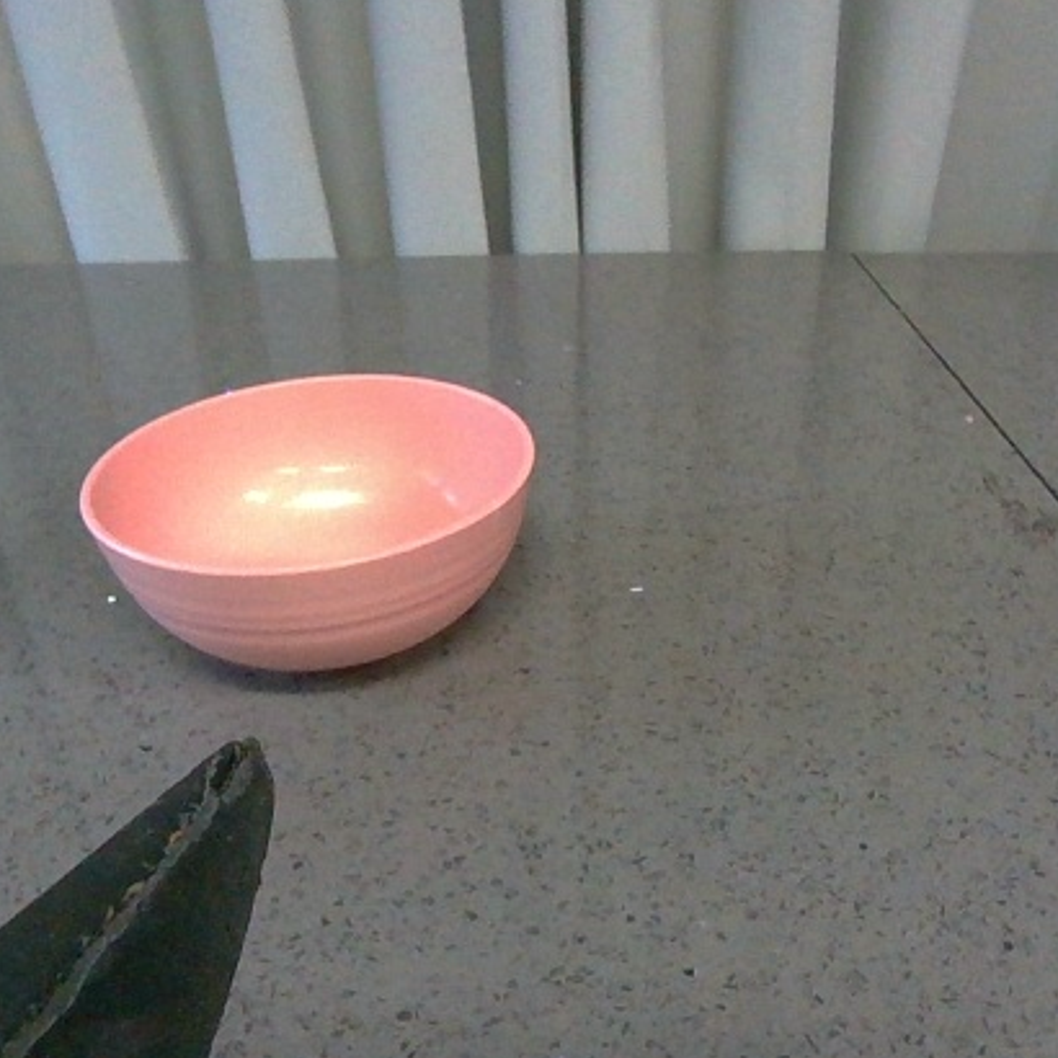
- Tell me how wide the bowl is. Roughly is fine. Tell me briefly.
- The bowl: about 118 millimetres.
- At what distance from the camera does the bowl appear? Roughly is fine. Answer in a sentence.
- I'd estimate 377 millimetres.
